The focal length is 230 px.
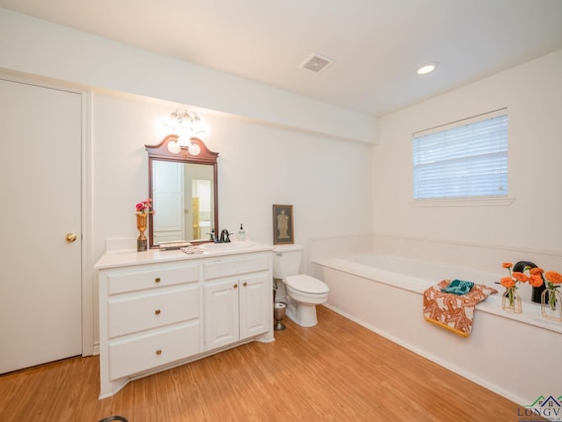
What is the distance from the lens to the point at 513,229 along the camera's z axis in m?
2.44

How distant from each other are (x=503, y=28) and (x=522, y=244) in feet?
6.22

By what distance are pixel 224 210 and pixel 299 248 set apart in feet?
3.17

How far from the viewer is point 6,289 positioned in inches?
62.5

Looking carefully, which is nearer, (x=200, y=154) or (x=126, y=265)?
(x=126, y=265)

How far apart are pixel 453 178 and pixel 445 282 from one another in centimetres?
139

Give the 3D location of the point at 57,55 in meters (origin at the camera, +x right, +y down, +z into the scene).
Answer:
(-1.67, -1.15, 1.64)

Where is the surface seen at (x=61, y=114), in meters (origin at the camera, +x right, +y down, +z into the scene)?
(-1.74, -0.77, 1.75)

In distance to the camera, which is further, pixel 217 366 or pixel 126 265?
pixel 217 366

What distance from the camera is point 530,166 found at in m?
2.33

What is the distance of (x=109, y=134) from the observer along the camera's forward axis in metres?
1.92

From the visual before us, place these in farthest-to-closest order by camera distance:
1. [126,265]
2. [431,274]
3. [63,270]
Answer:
[431,274] → [63,270] → [126,265]

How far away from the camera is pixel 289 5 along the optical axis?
5.18ft

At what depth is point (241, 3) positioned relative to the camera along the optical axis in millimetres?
1543

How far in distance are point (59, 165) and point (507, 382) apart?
11.7ft

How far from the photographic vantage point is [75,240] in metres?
1.80

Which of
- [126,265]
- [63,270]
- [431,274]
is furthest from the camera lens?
[431,274]

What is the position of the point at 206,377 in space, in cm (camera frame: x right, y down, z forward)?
(-55, 121, 167)

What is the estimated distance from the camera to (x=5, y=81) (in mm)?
1580

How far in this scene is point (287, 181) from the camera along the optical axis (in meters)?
2.95

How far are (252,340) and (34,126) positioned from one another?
2.48m

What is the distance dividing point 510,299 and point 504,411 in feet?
2.23

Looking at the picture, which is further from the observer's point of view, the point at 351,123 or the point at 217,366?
the point at 351,123
